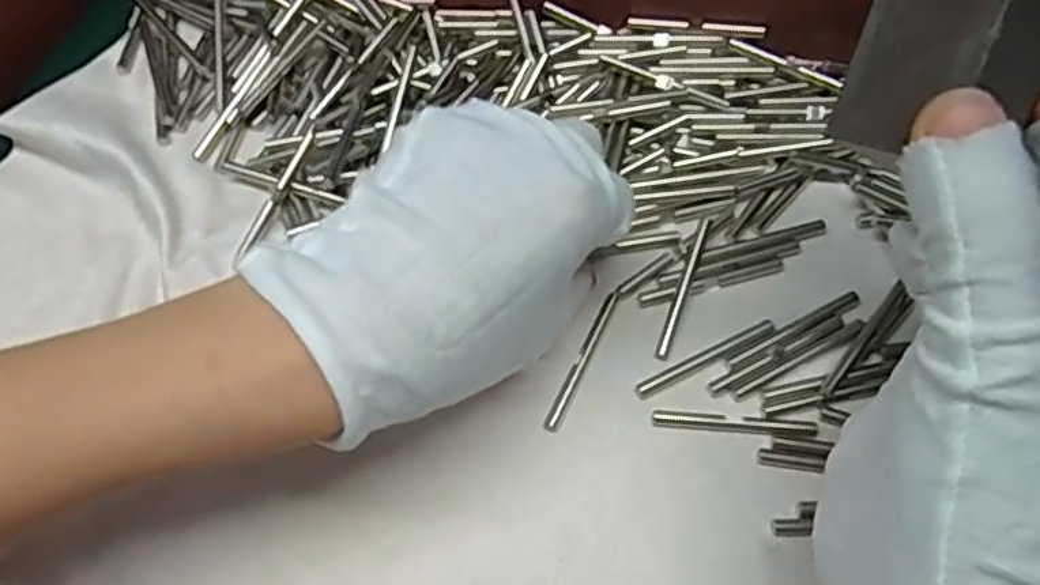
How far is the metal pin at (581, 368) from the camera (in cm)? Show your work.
Edge pixels: (616, 291), (547, 431)
Actual span ≈ 5.4 cm
Span in the image = √((616 − 547)² + (431 − 291)²) = 156 px
Focal length ≈ 810 px
Distance = focal length × actual span / span in the image = 810 × 5.4 / 156 = 28.0 cm
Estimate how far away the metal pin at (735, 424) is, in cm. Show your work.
Edge pixels: (651, 417), (819, 430)
Actual span ≈ 5.6 cm
Span in the image = √((819 − 651)² + (430 − 417)²) = 169 px
Distance = focal length × actual span / span in the image = 810 × 5.6 / 169 = 26.8 cm
